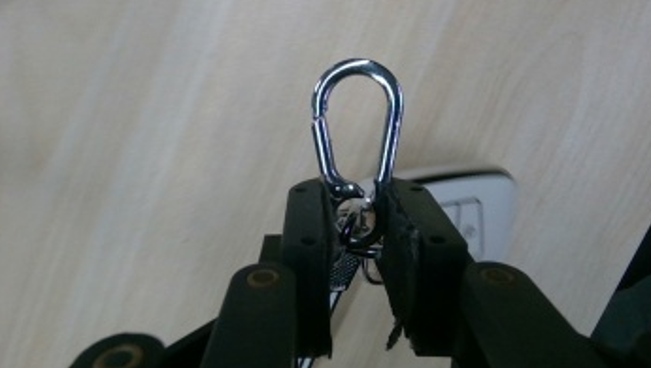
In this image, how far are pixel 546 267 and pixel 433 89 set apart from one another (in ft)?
0.296

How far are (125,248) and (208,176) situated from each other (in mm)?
50

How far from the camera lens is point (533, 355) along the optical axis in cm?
5.1

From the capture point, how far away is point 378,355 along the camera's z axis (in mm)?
182

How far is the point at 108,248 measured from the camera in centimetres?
18.0

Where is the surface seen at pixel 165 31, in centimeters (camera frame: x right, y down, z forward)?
(-6.7, -6.3, 16.9)

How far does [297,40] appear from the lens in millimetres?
168

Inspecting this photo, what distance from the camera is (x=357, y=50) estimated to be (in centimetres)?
16.8

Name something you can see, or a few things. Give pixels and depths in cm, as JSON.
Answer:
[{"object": "white key fob", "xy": [470, 206], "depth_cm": 15.7}, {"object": "chrome carabiner", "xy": [357, 121], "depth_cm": 17.1}]

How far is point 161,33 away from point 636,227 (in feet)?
0.708

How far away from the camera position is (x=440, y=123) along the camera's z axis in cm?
17.0

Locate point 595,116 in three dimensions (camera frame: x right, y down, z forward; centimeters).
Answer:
(11.1, -2.8, 16.8)

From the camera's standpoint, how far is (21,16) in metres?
0.169

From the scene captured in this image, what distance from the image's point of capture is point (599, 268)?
0.175 meters

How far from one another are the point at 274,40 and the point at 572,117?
0.127 metres
